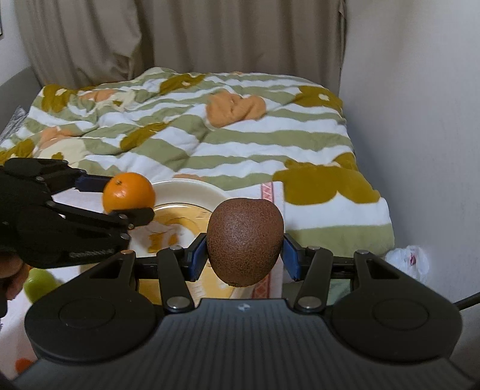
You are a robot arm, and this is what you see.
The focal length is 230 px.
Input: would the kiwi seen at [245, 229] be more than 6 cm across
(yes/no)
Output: no
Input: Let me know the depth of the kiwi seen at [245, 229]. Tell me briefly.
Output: The estimated depth of the kiwi seen at [245, 229] from the camera is 11.9 cm.
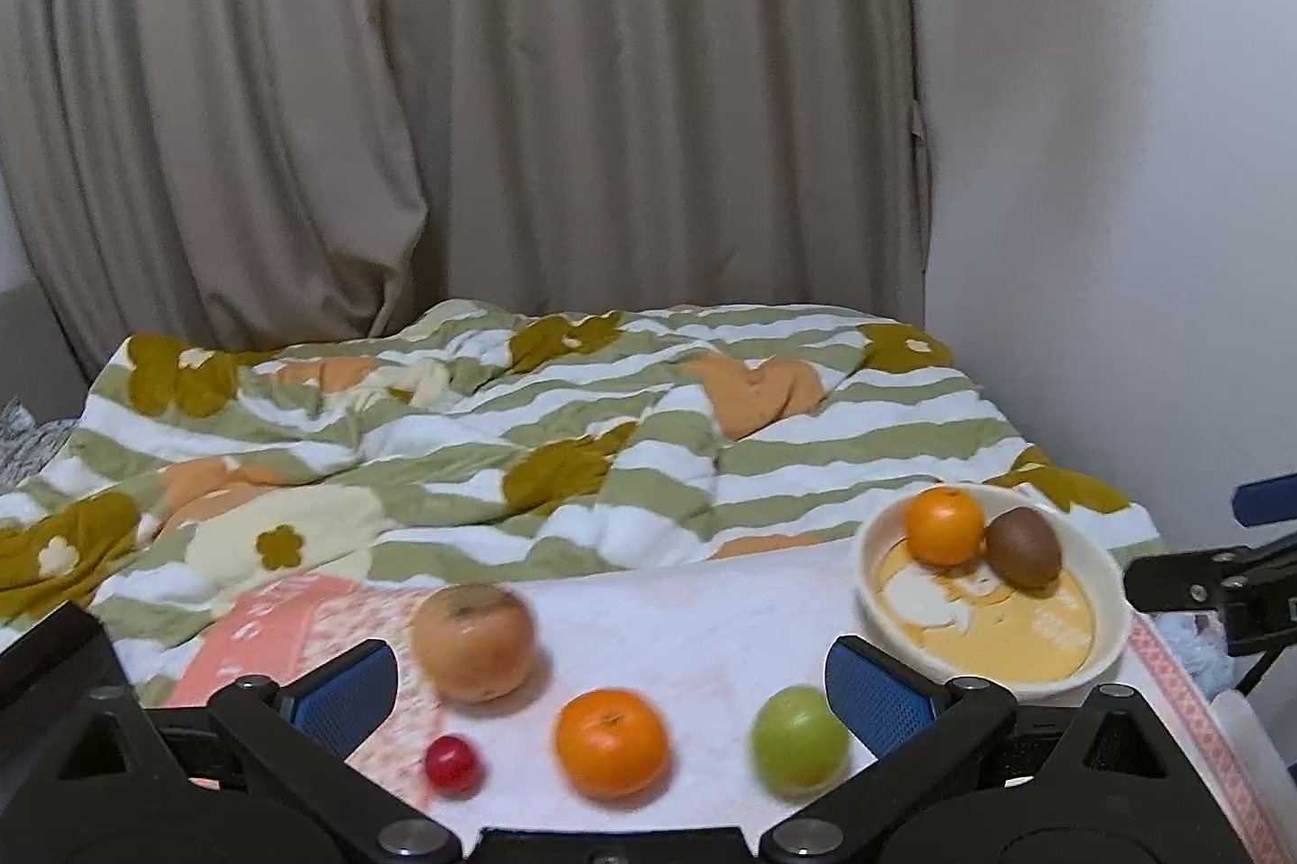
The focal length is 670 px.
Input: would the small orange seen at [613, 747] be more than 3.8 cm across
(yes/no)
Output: yes
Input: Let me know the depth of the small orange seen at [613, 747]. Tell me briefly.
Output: The estimated depth of the small orange seen at [613, 747] from the camera is 30.1 cm.
